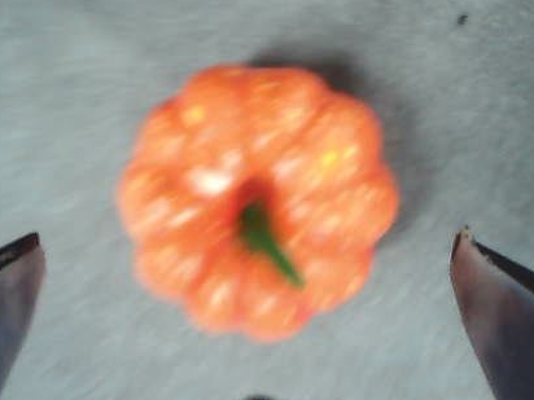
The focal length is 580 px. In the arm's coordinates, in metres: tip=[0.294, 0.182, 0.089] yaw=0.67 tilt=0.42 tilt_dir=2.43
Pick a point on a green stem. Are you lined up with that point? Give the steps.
Green stem: at (255, 229)
Where the gripper would land: (258, 232)
Gap right in the picture ≈ 0.000 m
Gap up in the picture ≈ 0.001 m
Picture right, in the arm's axes = (cos(yaw), sin(yaw)) = (cos(0.67), sin(0.67)) = (0.784, 0.621)
Picture up, in the arm's axes = (-sin(yaw), cos(yaw)) = (-0.621, 0.784)
Move = gap right * picture right + gap up * picture up = 0.000 * (0.784, 0.621) + 0.001 * (-0.621, 0.784) = (-0.001, 0.001) m
Goal = tip + move = (0.294, 0.182) + (-0.001, 0.001) = (0.293, 0.183) m
Distance to move = sqrt((-0.001)^2 + 0.001^2) = 0.001 m
Lined up (within 0.02 m)? 0.001 < 0.02, so yes
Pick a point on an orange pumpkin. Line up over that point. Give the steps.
Orange pumpkin: at (258, 193)
Where the gripper would land: (258, 232)
Gap right in the picture ≈ 0.000 m
Gap up in the picture ≈ 0.011 m
Picture right, in the arm's axes = (cos(yaw), sin(yaw)) = (cos(0.67), sin(0.67)) = (0.784, 0.621)
Picture up, in the arm's axes = (-sin(yaw), cos(yaw)) = (-0.621, 0.784)
Move = gap right * picture right + gap up * picture up = 0.000 * (0.784, 0.621) + 0.011 * (-0.621, 0.784) = (-0.007, 0.009) m
Goal = tip + move = (0.294, 0.182) + (-0.007, 0.009) = (0.287, 0.191) m
Distance to move = sqrt((-0.007)^2 + 0.009^2) = 0.011 m
Lined up to begin with (within 0.02 m)? 0.011 < 0.02, so yes
